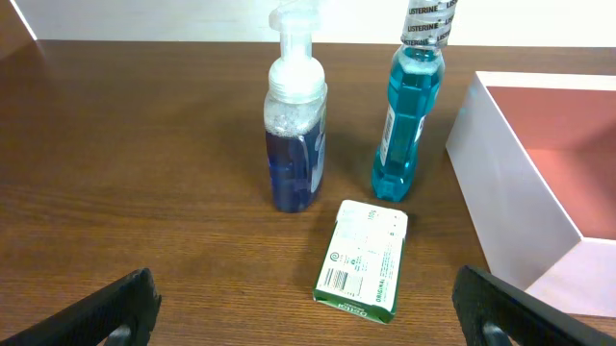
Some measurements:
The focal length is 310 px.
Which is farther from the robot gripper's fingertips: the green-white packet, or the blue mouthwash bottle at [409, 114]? The blue mouthwash bottle
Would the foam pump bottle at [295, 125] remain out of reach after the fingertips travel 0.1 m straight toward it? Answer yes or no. Yes
